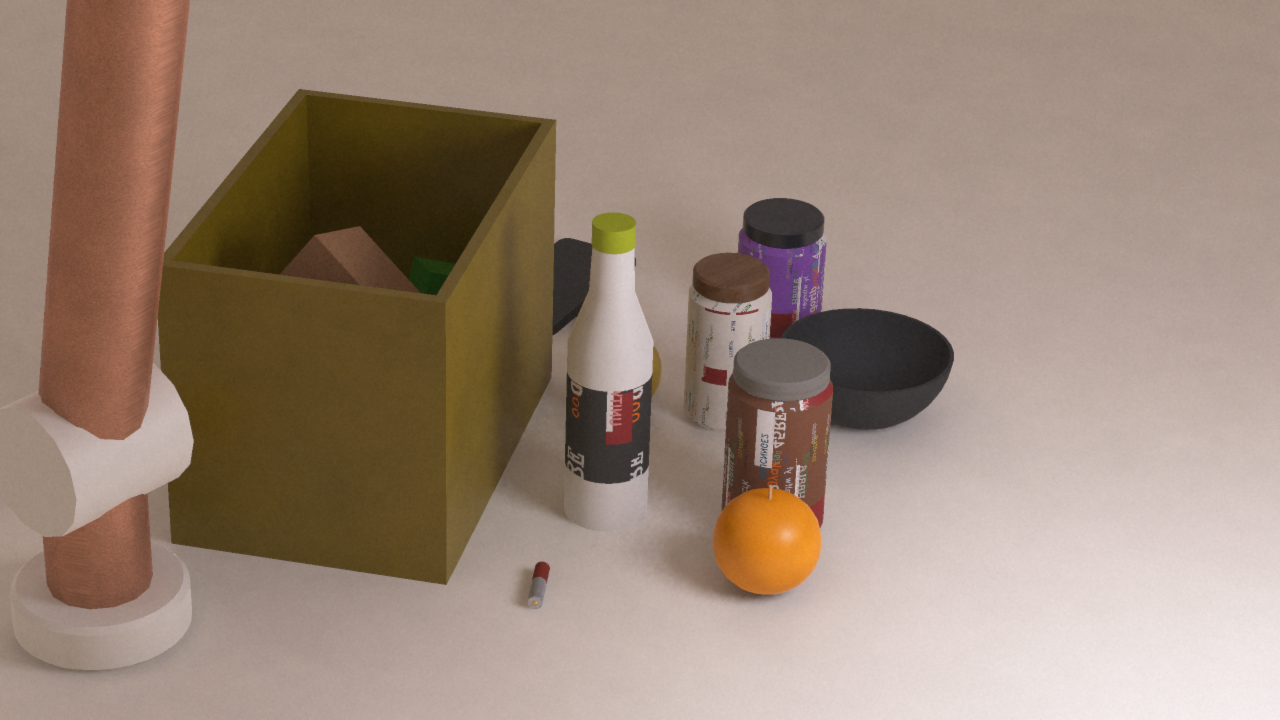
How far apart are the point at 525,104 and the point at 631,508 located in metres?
0.74

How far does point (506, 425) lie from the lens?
2031 millimetres

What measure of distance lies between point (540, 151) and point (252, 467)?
1.053 feet

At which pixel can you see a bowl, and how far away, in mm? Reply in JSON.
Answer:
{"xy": [877, 364], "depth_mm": 2170}

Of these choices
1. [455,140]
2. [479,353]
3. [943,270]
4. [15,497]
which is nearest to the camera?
[15,497]

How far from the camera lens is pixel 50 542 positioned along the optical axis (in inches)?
70.87

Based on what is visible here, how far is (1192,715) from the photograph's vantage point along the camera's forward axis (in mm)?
1807

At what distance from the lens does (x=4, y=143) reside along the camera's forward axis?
2.51 metres

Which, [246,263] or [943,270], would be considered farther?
[943,270]

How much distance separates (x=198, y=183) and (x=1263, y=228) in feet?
3.08

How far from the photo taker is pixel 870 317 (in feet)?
7.12

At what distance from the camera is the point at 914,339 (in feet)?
7.08

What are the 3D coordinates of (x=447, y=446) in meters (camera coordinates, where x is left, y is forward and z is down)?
(0.129, 1.861, 0.058)

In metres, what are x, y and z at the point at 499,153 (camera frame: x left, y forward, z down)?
(0.105, 2.074, -0.154)

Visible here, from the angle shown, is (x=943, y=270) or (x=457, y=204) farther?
(x=943, y=270)

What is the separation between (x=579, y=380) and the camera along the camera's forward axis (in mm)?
1926

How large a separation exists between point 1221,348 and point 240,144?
89.8cm

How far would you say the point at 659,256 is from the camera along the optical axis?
7.725 feet
